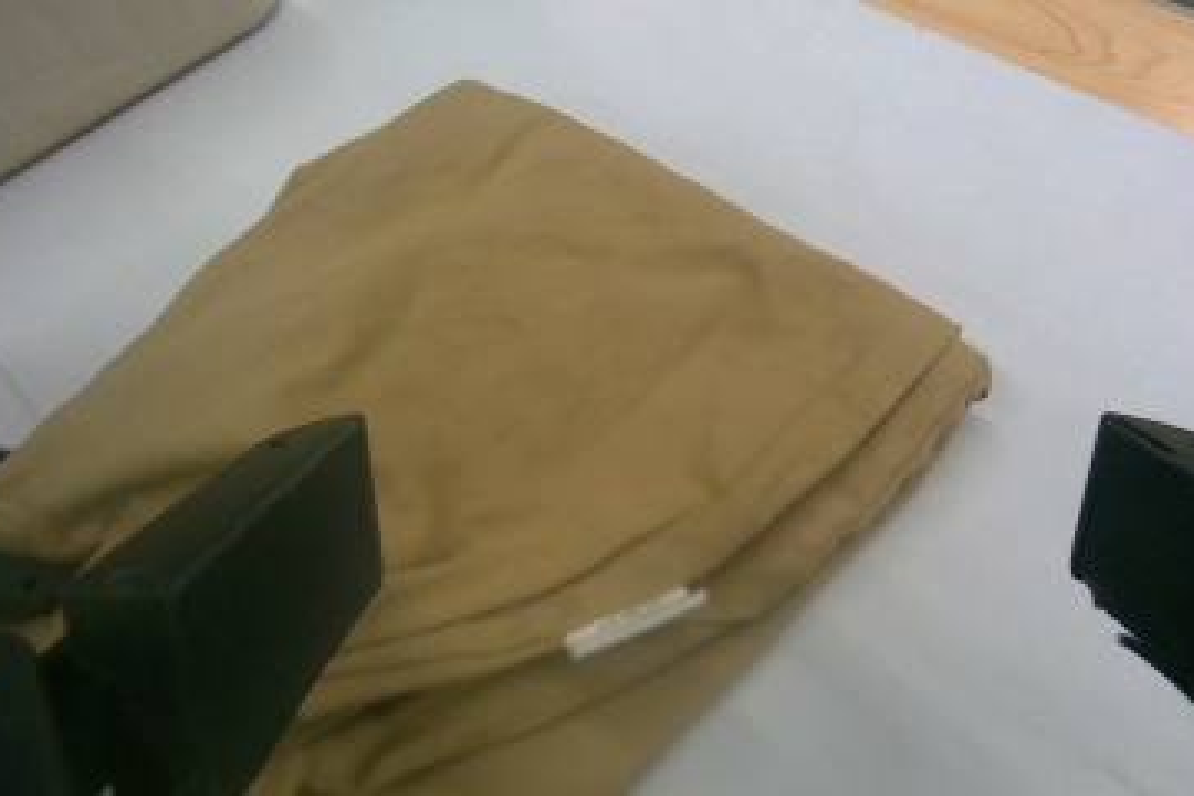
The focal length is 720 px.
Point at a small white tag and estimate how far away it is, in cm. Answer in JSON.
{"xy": [641, 618], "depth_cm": 13.4}
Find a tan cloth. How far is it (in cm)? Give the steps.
Location: (658, 396)
Endpoints: (248, 234), (735, 675)
Apparent size = √((735 − 248)² + (675 − 234)²) = 657 px
Real size ≈ 15.8 cm
Distance from the camera = focal length × real size / apparent size = 720 × 15.8 / 657 = 17.3 cm
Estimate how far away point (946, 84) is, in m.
0.245
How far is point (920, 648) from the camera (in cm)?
15.6
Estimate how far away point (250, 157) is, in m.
0.253
